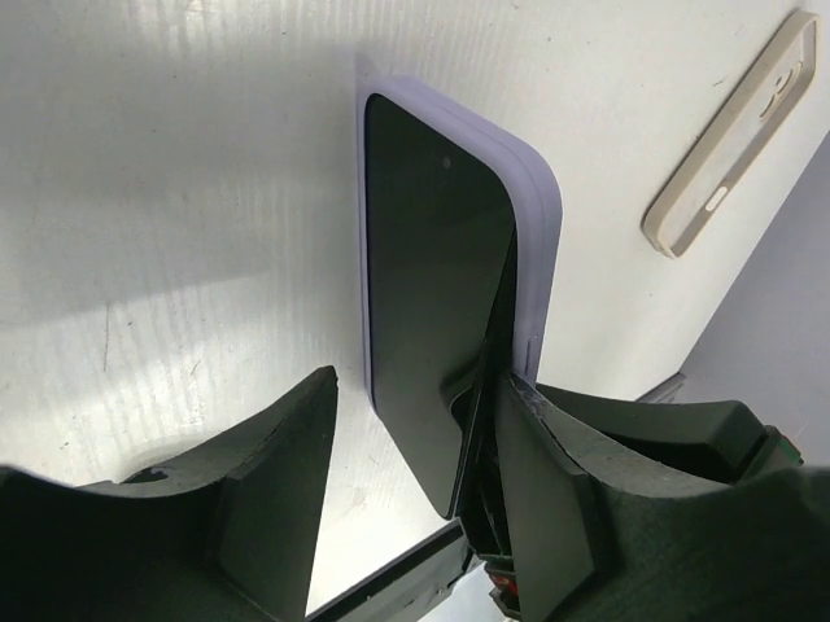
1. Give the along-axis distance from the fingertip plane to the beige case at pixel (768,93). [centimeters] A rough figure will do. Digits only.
19
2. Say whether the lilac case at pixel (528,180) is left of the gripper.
No
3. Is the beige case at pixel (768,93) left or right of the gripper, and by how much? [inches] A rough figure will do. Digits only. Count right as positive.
7
